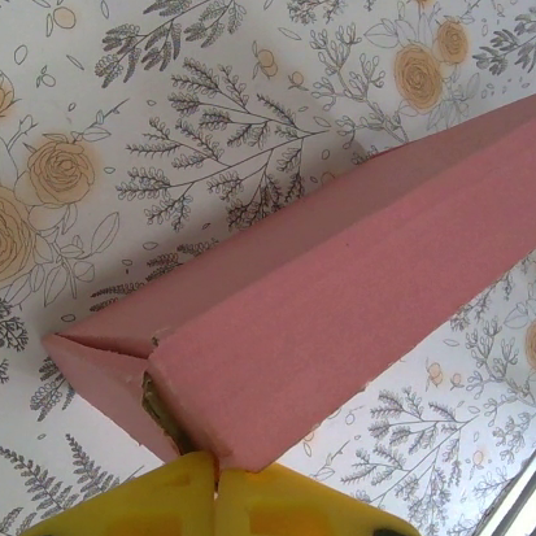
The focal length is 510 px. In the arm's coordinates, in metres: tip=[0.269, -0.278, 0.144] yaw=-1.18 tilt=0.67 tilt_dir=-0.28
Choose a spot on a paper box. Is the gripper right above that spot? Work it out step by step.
Paper box: pixel (266, 332)
Going straight down, the gripper lands at: (86, 397)
Error right in the image ≈ 0.009 m
Error up in the image ≈ 0.027 m
Image right, in the arm's axes = (cos(yaw), sin(yaw)) = (cos(-1.18), sin(-1.18)) = (0.381, -0.925)
Image up, in the arm's axes = (-sin(yaw), cos(yaw)) = (0.925, 0.381)
Move = error right · image right + error up · image up = 0.009 · (0.381, -0.925) + 0.027 · (0.925, 0.381) = (0.028, 0.002) m
New position = tip + move = (0.269, -0.278) + (0.028, 0.002) = (0.297, -0.276) m
Distance to move = √(0.028² + 0.002²) = 0.028 m
Lined up (within 0.02 m)? 0.028 ≥ 0.02, so no
